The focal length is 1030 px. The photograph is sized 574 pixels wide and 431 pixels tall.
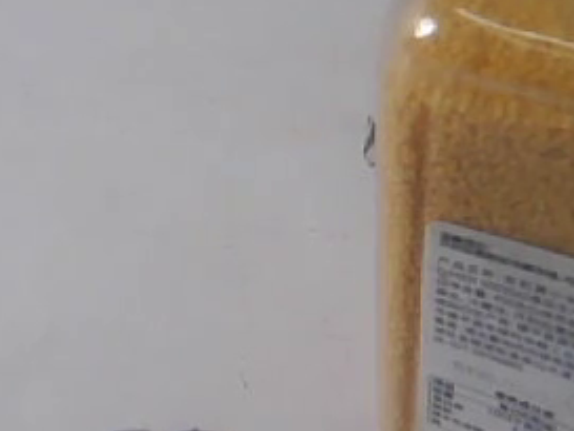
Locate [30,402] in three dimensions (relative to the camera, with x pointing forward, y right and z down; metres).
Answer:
(0.257, -0.065, 0.048)

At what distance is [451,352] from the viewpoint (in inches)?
7.55

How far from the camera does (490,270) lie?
0.552 ft

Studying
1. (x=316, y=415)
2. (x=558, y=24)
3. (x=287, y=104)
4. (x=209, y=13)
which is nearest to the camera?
(x=558, y=24)

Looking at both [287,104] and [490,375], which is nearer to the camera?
[490,375]

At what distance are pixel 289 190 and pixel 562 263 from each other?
0.479ft

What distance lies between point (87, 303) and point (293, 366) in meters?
0.06

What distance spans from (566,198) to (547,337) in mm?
33

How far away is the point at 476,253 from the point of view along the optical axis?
167 mm

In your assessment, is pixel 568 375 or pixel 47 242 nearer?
pixel 568 375

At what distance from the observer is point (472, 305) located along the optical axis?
17.8 centimetres

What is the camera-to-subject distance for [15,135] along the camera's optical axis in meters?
0.32

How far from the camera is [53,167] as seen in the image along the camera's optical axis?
0.31 metres

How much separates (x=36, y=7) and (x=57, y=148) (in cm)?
7.5

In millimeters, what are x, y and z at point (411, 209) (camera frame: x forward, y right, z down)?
(167, 19, -1)

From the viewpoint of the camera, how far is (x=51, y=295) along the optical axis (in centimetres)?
27.9

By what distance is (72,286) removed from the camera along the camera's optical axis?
0.28 metres

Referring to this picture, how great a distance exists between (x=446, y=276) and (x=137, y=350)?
11.3 cm

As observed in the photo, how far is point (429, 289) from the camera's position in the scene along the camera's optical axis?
0.18 meters

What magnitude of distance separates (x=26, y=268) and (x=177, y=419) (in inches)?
2.68

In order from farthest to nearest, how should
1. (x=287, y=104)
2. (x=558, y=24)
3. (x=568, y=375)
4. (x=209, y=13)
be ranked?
(x=209, y=13)
(x=287, y=104)
(x=568, y=375)
(x=558, y=24)

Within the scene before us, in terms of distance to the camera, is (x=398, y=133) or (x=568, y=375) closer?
(x=398, y=133)

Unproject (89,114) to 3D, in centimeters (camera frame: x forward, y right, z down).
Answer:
(32.7, -6.3, -3.2)
